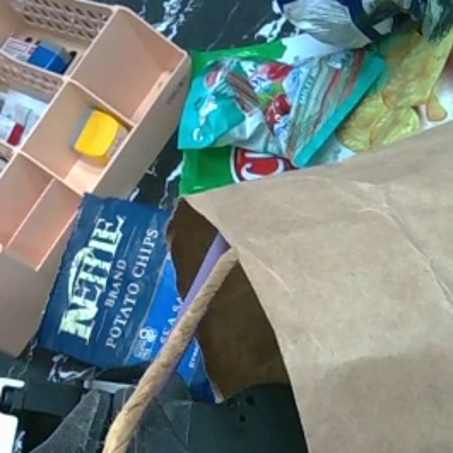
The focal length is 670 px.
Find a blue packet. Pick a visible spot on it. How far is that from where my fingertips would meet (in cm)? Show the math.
Where the fingertips would meet: at (115, 400), depth ≈ 14.9 cm
Blue packet: at (113, 305), depth ≈ 56.9 cm
Ahead = object depth − fingertip depth = 56.9 − 14.9 = 42.0 cm
Right of the fingertips ≈ -2.4 cm
Down from the fingertips ≈ -3.3 cm
Distance = √(ahead² + right² + down²) = √(42.0² + (-2.4)² + (-3.3)²) = 42.2 cm
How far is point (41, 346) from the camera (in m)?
0.60
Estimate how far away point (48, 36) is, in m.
0.78
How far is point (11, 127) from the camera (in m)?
0.74
